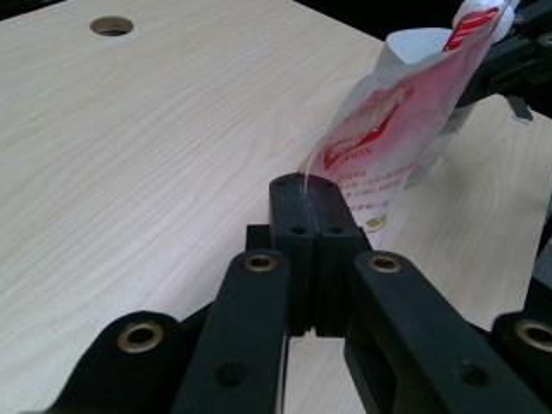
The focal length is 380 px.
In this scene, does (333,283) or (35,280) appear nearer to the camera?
(333,283)

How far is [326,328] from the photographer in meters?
0.087

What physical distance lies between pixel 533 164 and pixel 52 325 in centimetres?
46.7

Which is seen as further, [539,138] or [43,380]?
[539,138]

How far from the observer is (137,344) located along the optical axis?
5.7cm

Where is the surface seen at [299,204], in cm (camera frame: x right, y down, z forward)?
(0.6, -0.1, 10.2)

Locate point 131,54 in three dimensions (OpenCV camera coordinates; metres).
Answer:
(-0.163, -0.172, 0.421)

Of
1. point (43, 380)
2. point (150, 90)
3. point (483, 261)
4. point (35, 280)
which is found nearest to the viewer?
point (43, 380)

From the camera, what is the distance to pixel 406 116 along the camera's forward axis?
12.3 cm

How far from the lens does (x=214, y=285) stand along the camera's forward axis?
26.4 cm

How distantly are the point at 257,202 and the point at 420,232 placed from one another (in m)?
0.141

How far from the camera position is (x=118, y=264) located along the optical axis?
0.263 m

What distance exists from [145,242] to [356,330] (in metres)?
0.228

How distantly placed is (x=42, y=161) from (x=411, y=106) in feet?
0.997

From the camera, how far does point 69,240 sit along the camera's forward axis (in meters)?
0.269

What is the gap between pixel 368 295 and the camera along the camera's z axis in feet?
0.227

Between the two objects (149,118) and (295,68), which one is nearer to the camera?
(149,118)

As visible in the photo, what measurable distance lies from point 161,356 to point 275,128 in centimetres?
33.7

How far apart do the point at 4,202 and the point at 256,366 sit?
30.6cm

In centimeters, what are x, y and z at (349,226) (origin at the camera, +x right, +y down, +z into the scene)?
(1.8, 0.5, 9.0)

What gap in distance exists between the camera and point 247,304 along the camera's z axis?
2.55 inches

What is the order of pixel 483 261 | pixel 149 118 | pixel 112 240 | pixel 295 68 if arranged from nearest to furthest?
pixel 112 240 < pixel 483 261 < pixel 149 118 < pixel 295 68

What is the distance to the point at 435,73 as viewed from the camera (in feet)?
0.388
